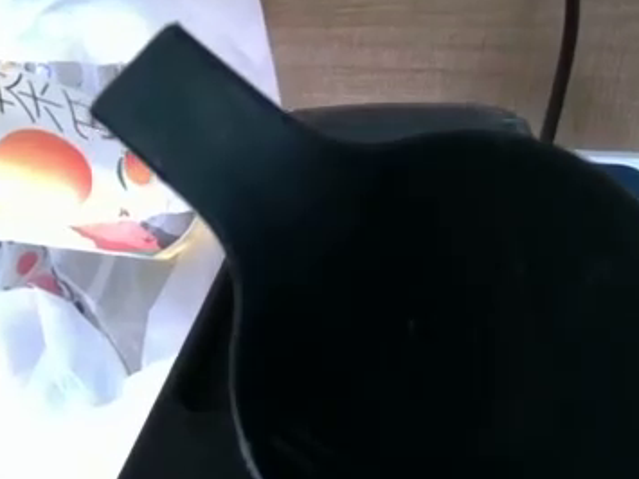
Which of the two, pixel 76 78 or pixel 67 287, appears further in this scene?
pixel 67 287

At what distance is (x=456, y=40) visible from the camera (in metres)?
0.255

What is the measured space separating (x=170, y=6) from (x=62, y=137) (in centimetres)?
7.5

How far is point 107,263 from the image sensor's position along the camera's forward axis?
328mm

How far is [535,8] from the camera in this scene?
239 mm

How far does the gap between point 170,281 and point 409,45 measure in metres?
0.163

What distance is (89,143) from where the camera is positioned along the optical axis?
239 mm

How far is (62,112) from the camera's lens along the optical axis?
0.767ft

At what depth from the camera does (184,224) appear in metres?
0.284

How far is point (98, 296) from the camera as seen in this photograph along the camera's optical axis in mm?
326

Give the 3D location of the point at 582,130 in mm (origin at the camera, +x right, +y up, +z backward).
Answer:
(98, 40, -220)

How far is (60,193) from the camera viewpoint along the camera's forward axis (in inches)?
9.14

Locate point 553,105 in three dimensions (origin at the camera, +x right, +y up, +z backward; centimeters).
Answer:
(8.8, 5.1, -22.4)

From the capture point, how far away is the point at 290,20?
0.303 metres

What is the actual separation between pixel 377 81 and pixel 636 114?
0.109m

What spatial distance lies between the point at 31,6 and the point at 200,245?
137 mm

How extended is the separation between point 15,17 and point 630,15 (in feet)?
0.897

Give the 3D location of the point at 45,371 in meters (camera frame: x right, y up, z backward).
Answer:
(-0.148, -0.072, -0.317)

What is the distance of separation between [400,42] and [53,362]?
0.243m
